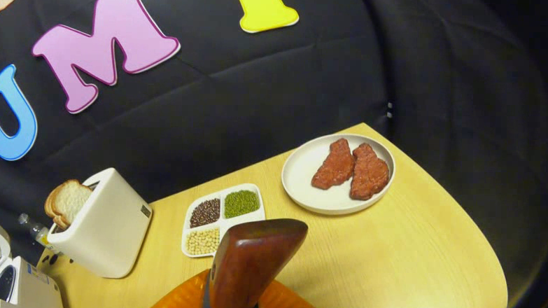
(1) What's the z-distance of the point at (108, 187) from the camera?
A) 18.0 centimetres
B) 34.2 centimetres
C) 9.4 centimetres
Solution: B
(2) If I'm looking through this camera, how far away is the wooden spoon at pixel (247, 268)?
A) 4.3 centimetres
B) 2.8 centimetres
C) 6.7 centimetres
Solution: C
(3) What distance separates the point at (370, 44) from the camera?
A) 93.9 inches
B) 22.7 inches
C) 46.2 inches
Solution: B
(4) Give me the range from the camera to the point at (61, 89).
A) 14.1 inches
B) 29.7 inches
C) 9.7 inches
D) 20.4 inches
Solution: A
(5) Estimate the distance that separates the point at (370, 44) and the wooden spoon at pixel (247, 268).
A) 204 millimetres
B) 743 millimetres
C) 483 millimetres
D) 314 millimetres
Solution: B
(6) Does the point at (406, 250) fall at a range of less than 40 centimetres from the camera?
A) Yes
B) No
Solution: A
